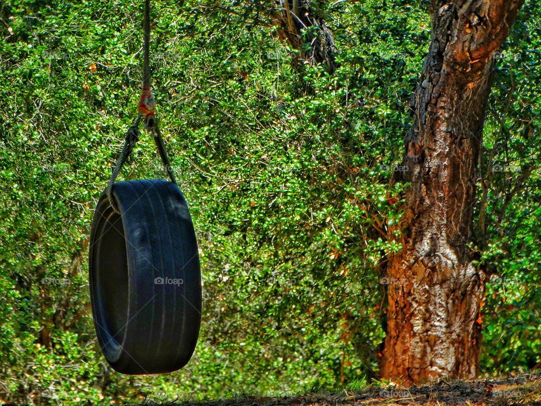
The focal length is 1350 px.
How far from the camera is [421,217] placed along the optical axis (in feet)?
46.4

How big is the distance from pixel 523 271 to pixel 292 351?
3.72 meters

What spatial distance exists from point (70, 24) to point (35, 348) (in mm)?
4248

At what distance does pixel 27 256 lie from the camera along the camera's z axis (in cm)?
1737

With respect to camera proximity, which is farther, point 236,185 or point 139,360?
point 236,185

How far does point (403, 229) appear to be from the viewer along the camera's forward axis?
1439 cm

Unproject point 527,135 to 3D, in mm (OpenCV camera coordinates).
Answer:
(2952, -773, 15523)

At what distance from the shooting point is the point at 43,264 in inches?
705

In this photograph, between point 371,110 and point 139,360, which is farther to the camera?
point 371,110

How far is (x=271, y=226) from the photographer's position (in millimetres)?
15797

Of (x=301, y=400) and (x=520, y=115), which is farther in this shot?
(x=520, y=115)

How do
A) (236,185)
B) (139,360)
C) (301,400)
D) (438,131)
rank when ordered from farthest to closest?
1. (236,185)
2. (438,131)
3. (301,400)
4. (139,360)

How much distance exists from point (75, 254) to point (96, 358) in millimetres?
1632

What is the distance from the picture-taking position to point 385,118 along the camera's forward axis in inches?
593

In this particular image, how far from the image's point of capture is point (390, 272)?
49.0 feet

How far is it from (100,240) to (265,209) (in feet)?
21.6

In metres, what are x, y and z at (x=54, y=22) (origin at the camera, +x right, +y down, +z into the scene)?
(-2.77, -2.31, 17.33)

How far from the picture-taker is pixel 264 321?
17141mm

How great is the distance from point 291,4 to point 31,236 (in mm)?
4510

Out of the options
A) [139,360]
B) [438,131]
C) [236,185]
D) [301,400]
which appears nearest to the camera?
[139,360]

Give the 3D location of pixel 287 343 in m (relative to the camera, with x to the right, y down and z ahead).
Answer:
(0.21, 1.75, 16.87)

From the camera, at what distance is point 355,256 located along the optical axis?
51.4 ft

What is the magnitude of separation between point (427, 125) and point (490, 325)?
231cm
